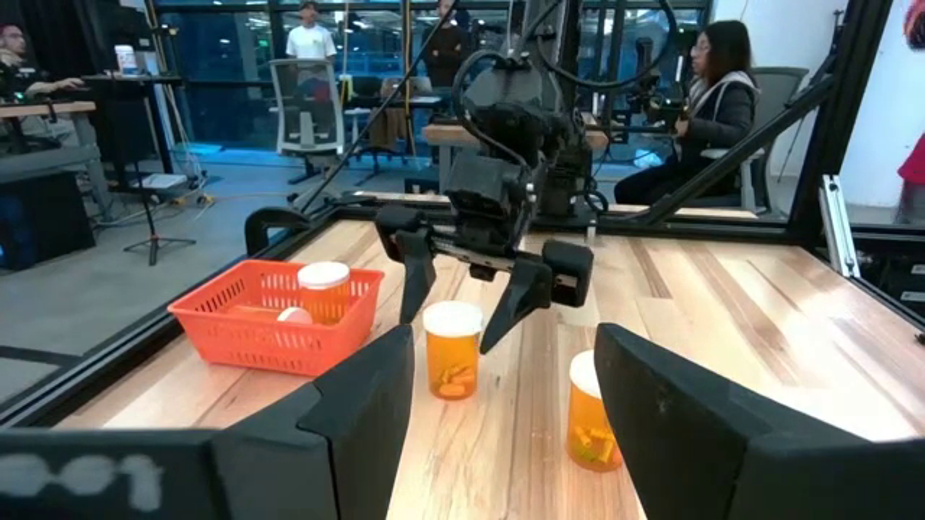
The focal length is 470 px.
(1) Would shoving the orange basket seen at <239, 340> rightward bring it closer to the middle of the picture?
(1) yes (2) no
Solution: (1)
(2) Which answer, left or right, is the true side of the gripper where the round white cap seen at <583, 374> sits in the camera view?
(1) right (2) left
Solution: (1)
